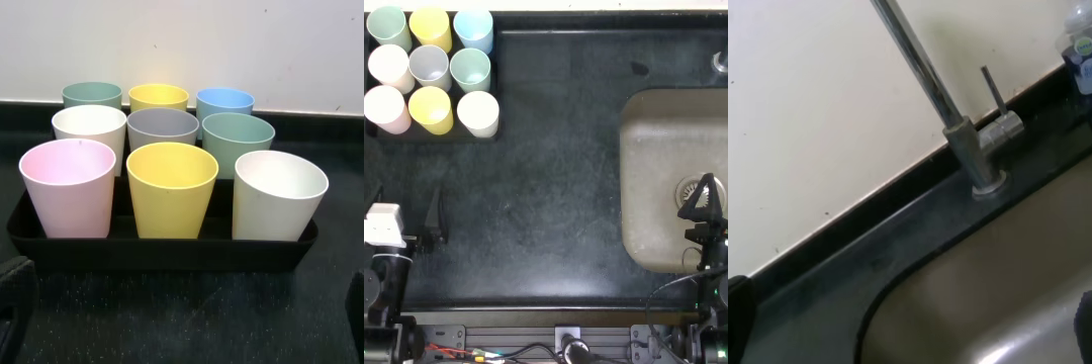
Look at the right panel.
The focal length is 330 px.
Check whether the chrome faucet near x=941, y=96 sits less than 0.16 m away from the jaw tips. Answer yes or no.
No
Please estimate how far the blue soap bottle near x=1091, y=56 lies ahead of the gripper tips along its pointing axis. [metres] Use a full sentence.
To be level with the blue soap bottle near x=1091, y=56, the gripper must still advance 0.373 m.
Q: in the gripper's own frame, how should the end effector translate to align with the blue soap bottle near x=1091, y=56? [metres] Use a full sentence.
Lining up the fingers on the blue soap bottle near x=1091, y=56 means moving them 0.212 m right and 0.024 m up.
